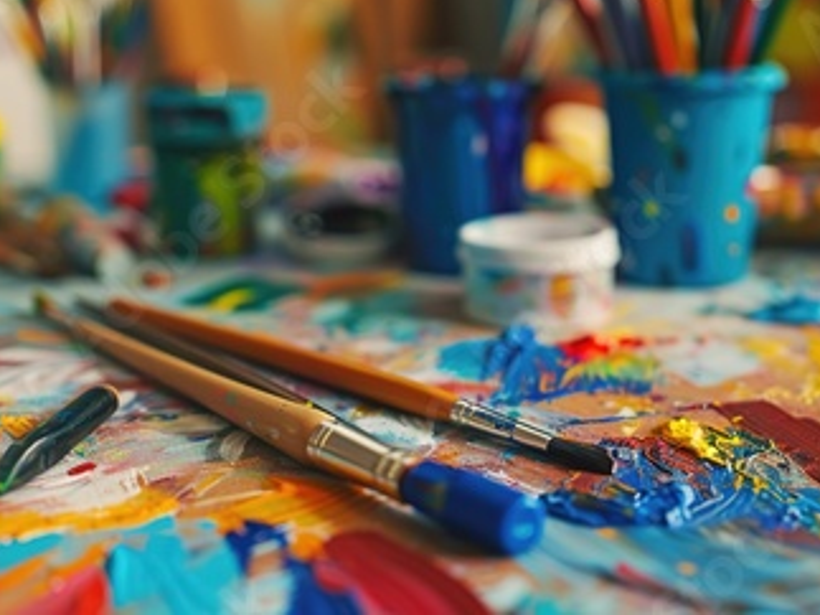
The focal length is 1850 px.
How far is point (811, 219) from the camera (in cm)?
82.6
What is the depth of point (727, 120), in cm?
75.6
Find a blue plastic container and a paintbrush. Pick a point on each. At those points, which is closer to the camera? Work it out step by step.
Blue plastic container: pixel (686, 171), depth ≈ 76.1 cm
Paintbrush: pixel (369, 385), depth ≈ 62.5 cm
Compare the depths: 62.5 < 76.1
Closer: paintbrush
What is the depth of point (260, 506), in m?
0.553
